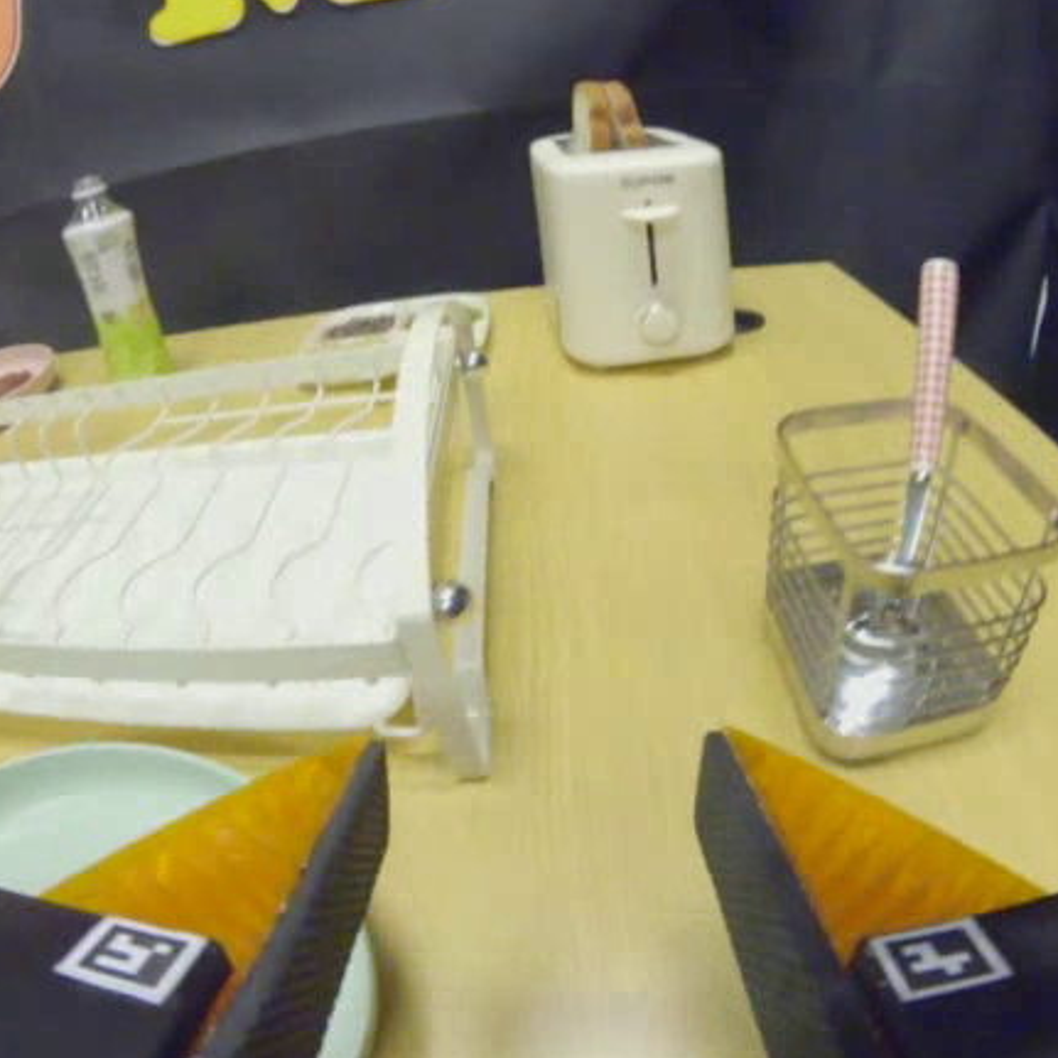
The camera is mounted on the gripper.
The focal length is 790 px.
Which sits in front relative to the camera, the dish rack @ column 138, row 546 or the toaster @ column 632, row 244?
the dish rack
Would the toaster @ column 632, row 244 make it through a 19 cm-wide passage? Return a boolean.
True
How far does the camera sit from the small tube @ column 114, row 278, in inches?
Approximately 22.9 in.
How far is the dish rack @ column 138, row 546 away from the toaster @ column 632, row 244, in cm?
My estimate is 36.7 cm.
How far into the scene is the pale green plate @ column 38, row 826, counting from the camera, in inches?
Its depth is about 8.5 in.
